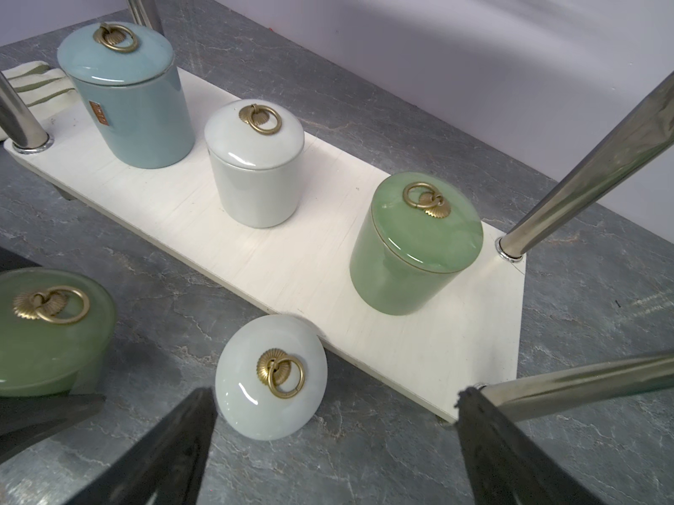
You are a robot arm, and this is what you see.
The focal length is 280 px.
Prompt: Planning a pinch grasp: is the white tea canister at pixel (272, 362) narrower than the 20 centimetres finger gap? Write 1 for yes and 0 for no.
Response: 1

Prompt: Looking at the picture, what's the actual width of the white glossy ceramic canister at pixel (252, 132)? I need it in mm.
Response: 70

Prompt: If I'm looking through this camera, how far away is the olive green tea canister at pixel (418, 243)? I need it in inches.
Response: 7.1

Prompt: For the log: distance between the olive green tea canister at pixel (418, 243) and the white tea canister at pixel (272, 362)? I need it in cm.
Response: 11.9

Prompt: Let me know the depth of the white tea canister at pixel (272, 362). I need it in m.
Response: 0.185

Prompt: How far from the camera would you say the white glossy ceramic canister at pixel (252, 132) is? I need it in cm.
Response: 20.5

